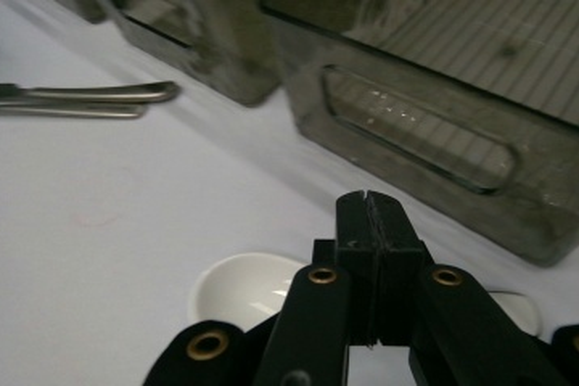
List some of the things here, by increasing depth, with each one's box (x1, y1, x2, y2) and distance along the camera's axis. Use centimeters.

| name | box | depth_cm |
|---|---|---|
| white ceramic spoon | [188, 253, 542, 336] | 15.0 |
| clear gray plastic bin | [101, 0, 280, 106] | 18.6 |

